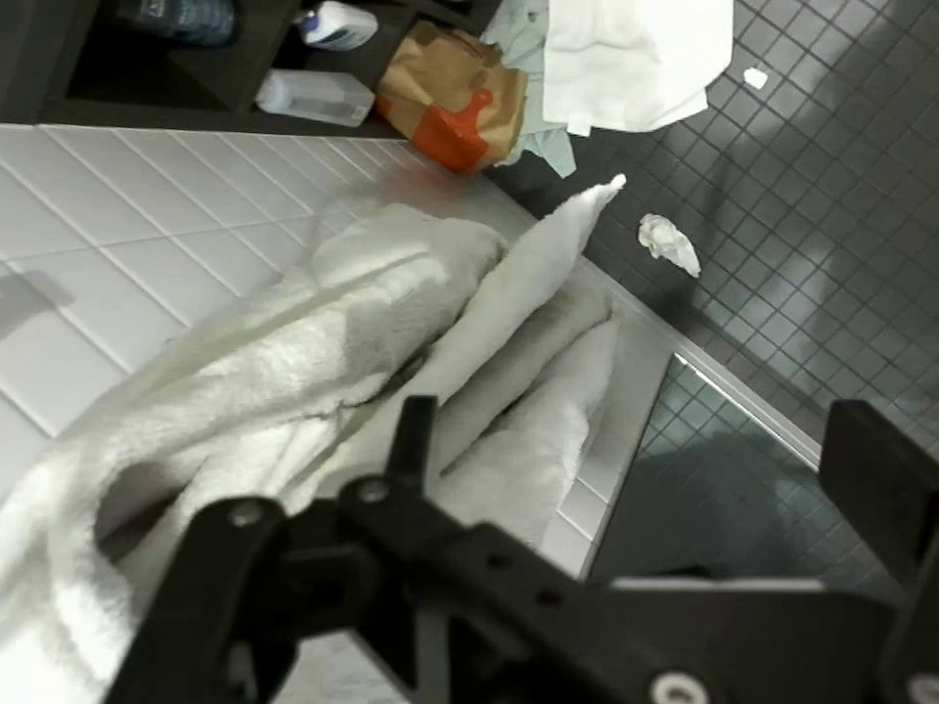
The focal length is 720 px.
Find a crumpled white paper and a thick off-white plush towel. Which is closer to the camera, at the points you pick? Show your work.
Crumpled white paper: at (668, 245), depth ≈ 142.2 cm
Thick off-white plush towel: at (294, 353), depth ≈ 30.3 cm
Compare the depths: 30.3 < 142.2
Closer to the camera: thick off-white plush towel
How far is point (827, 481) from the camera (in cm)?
16.2
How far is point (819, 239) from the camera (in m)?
1.34
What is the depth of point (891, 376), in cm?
136.8
